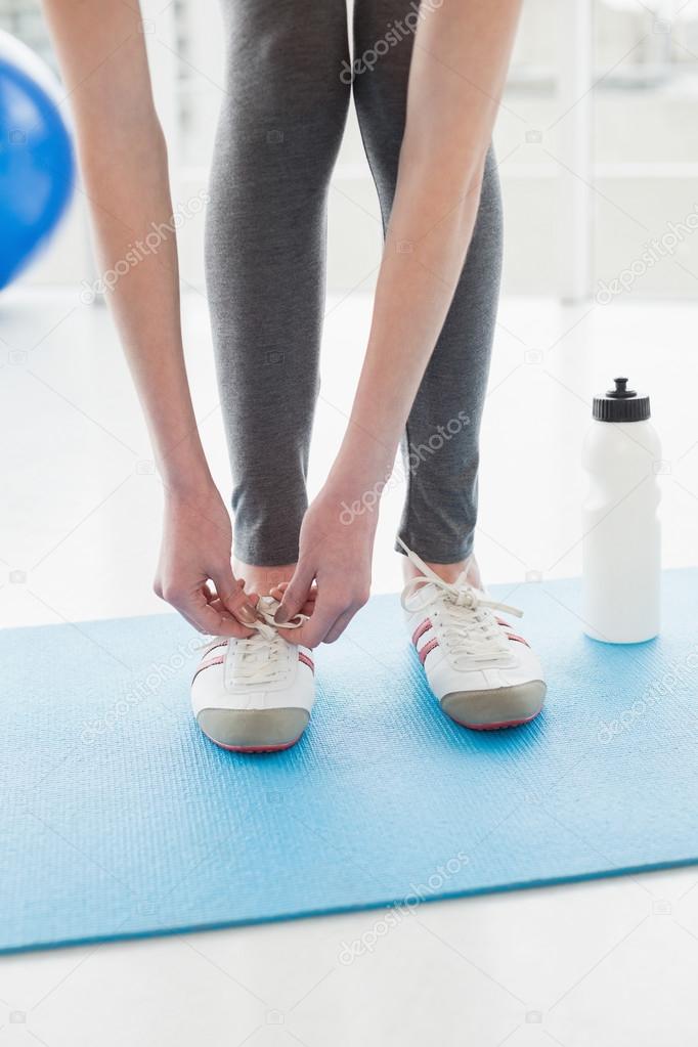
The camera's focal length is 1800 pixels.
Let me know how far beyond point (x=50, y=822) the white water bottle at (x=621, y=520) sits along the viewing direction. Use feet. Tell me briefly.
Something like 0.8ft.

Not the pixel distance, the real one: how far is the white sneaker at (x=472, y=653) from the white water bottle at (x=621, y=520) (feet)? Tell me briefly.
Approximately 0.7ft.

Give me the range from the camera to the white sneaker at (x=472, y=653). Use feet. Tell me briefly.
That's 4.7ft.

Could you tell me how far apart point (x=636, y=479) and point (x=50, y=822) really are (feet)? Tell me briefly.
They're about 1.9ft apart.

